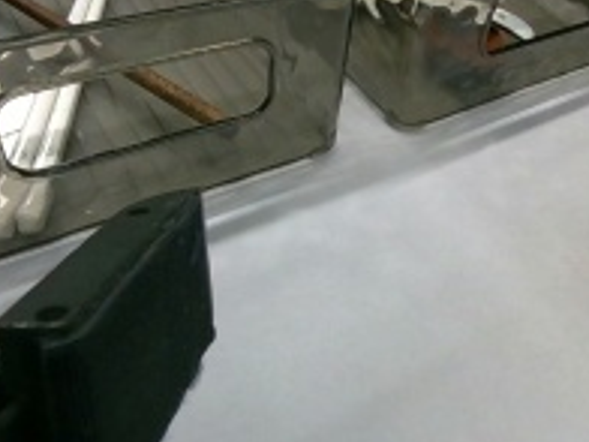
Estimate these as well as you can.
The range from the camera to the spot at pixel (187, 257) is 4 inches.
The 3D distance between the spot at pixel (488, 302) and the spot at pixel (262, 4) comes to 5 inches.
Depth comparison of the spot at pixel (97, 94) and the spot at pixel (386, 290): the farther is the spot at pixel (97, 94).
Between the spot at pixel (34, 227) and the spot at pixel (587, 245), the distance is 8 inches.
